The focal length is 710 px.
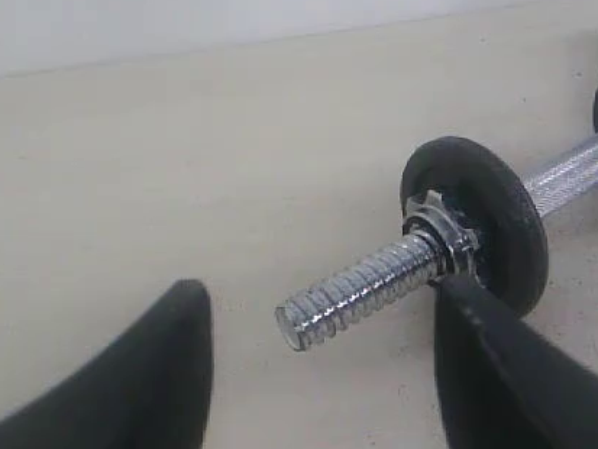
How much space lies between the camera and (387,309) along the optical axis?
0.35 meters

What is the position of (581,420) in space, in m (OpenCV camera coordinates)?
(0.029, 0.020, 0.075)

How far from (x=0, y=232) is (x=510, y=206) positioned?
305 millimetres

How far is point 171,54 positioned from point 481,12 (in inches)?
10.77

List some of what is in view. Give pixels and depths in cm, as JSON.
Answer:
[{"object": "collar nut", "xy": [438, 228], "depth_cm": 31.6}]

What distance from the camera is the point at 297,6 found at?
0.60 meters

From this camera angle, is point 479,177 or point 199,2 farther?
point 199,2

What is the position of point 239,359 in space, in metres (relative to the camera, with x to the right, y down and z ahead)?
(-0.028, 0.063, 0.345)

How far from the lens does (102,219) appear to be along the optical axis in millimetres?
440

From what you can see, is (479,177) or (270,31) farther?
(270,31)

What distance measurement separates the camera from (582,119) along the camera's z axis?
0.46 m

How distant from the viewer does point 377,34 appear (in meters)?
0.60

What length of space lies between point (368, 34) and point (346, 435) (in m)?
0.39

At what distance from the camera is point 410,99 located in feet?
1.65

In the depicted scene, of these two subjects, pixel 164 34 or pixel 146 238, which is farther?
pixel 164 34

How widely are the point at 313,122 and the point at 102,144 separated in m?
0.15

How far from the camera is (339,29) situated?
2.009 ft

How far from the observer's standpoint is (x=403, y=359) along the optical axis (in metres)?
0.33
